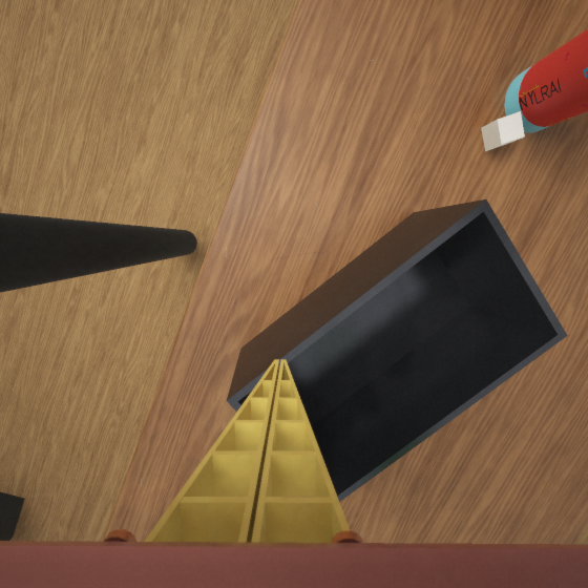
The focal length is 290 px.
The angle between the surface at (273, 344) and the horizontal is 90°.
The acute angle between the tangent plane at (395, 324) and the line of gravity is 90°.
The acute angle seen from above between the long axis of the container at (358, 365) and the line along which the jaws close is 38°.
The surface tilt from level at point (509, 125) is 0°.
